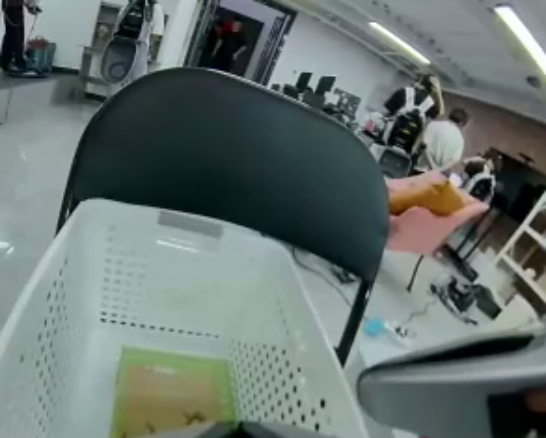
Assess if the point at (453, 379) is at a larger distance from the camera than the point at (425, 183). Format: JSON
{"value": false}
Quick one: depth of the point at (308, 233) (feet)? Format: JSON
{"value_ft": 1.3}
In the actual world, the point at (28, 153) is how far from the point at (291, 66) (feet)? Format: JSON
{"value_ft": 17.4}
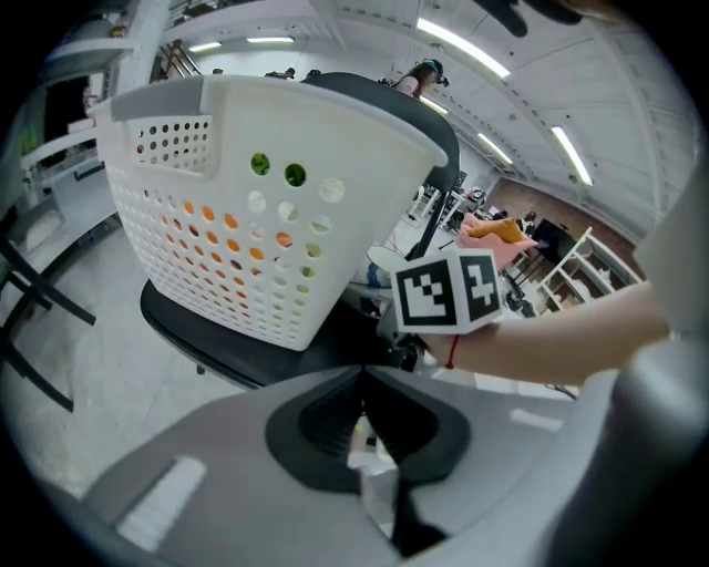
Assess if the point at (296, 333) is at a larger distance from the camera than the point at (427, 202). Format: JSON
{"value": false}
Quick one: depth of the point at (269, 269) (feet)? Format: JSON
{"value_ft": 0.3}
In the actual world, the point at (368, 271) is how far from the point at (427, 202) (feet)? Format: JSON
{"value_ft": 13.3}
